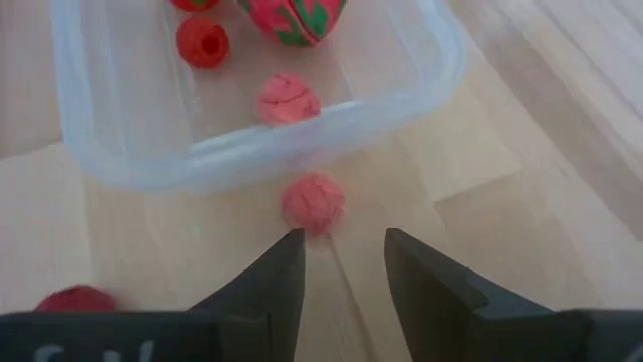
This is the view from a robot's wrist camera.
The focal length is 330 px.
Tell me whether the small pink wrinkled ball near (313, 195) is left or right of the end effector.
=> left
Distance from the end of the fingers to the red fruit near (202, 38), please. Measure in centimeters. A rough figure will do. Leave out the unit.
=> 11
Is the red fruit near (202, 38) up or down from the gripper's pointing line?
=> up
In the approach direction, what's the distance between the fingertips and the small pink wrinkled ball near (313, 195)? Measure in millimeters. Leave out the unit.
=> 16
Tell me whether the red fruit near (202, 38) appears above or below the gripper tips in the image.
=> above
